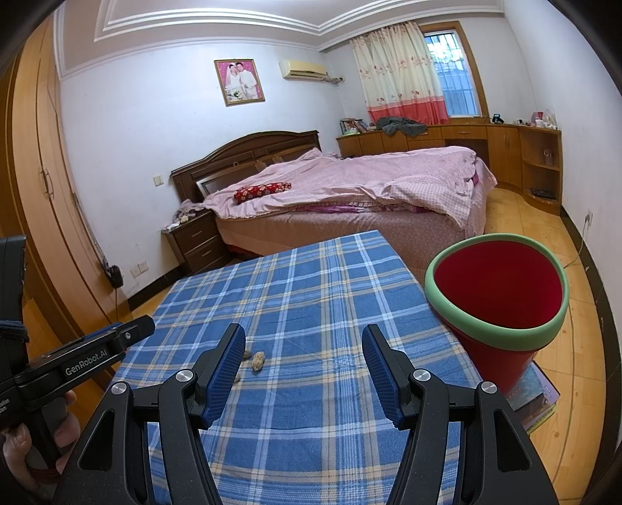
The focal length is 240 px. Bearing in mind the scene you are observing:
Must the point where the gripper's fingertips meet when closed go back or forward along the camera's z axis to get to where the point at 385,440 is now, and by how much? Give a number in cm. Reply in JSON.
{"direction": "forward", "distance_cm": 3.4}

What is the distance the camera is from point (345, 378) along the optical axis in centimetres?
24.0

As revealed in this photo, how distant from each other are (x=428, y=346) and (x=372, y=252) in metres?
0.263

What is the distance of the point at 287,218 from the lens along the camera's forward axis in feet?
4.334

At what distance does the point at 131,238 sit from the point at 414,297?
2230mm

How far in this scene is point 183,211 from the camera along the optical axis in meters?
1.893

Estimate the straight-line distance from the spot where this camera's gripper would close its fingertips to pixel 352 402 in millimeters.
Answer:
138

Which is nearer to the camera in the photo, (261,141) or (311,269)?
(311,269)

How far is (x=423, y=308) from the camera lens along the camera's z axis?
294 millimetres

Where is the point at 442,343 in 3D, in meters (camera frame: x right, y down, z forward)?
(0.157, 0.090, 0.235)

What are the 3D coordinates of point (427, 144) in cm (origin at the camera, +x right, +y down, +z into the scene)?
(157.4, -157.4, 254.8)

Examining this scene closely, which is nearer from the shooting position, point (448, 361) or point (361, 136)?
point (448, 361)

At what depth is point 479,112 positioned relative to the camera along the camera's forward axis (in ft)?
6.933

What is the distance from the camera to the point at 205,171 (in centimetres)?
210.6

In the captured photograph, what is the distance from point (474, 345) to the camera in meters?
0.218

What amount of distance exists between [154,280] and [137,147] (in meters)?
1.271

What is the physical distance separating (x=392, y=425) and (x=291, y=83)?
11.983 feet

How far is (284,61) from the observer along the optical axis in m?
2.375

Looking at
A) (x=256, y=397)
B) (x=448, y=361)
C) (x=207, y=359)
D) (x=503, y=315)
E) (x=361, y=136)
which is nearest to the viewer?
(x=207, y=359)

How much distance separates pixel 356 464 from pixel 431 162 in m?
1.716

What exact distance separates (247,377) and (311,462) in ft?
0.470

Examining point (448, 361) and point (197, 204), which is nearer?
point (448, 361)

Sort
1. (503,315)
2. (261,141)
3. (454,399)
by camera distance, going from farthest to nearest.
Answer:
(261,141) → (503,315) → (454,399)

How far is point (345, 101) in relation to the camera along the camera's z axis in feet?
10.902

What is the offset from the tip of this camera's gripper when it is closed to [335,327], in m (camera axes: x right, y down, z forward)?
(0.039, 0.047, 0.186)

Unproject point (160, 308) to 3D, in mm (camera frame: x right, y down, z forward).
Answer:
(-354, 104, 505)

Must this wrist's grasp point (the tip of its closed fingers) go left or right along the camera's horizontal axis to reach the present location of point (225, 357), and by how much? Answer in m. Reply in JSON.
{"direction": "left", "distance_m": 0.035}
